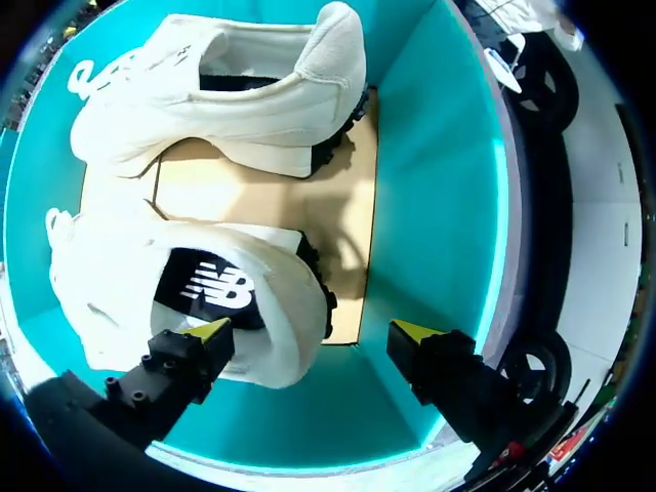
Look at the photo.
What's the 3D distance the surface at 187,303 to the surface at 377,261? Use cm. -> 15.3 cm
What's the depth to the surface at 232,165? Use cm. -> 17.1 cm
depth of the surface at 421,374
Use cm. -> 6.5 cm
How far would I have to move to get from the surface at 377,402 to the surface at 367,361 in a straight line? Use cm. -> 5.3 cm
